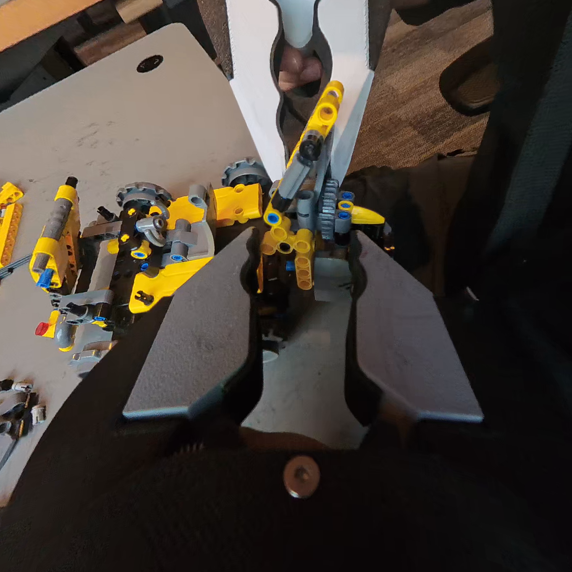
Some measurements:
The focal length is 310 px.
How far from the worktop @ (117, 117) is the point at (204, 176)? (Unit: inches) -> ~6.4 in
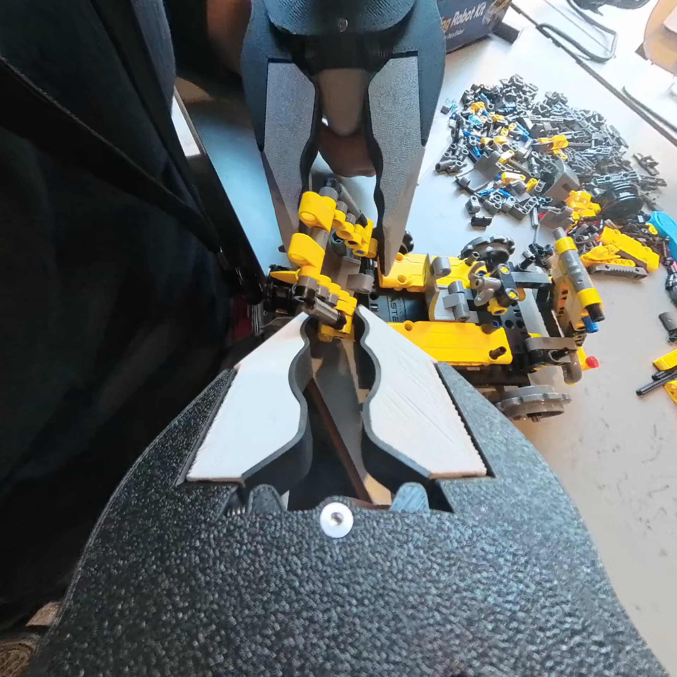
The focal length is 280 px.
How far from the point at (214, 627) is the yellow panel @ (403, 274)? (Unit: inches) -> ~6.5 in
